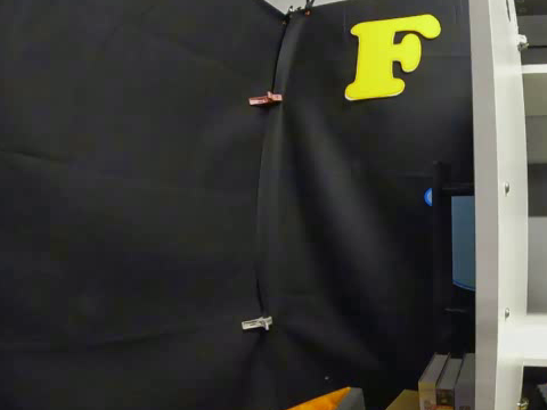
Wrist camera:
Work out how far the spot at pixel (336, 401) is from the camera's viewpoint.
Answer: approximately 130 millimeters
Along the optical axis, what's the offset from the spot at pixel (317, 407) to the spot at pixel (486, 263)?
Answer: approximately 57 millimeters
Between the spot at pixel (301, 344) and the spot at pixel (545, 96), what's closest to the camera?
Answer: the spot at pixel (545, 96)
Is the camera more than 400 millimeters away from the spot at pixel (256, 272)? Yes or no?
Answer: yes
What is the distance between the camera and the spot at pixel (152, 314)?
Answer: approximately 846 millimeters
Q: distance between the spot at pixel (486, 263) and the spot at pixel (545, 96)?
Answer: approximately 469 millimeters
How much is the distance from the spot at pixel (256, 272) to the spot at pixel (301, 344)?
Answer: approximately 285 millimeters
